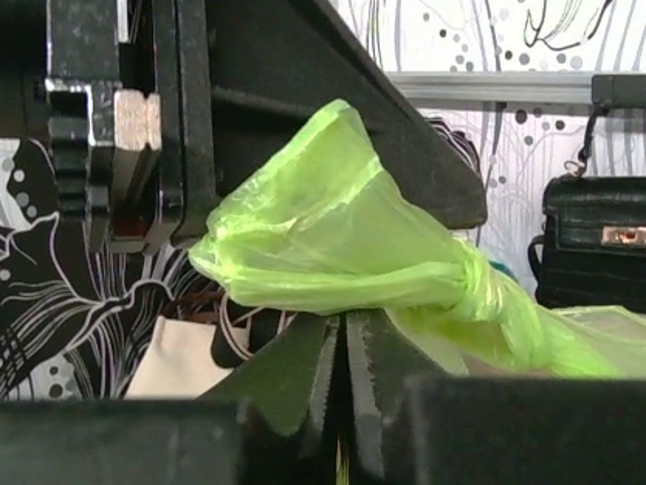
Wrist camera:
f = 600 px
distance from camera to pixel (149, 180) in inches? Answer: 4.4 in
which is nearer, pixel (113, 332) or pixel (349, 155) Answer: Pixel (349, 155)
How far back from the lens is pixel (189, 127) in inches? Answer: 4.3 in
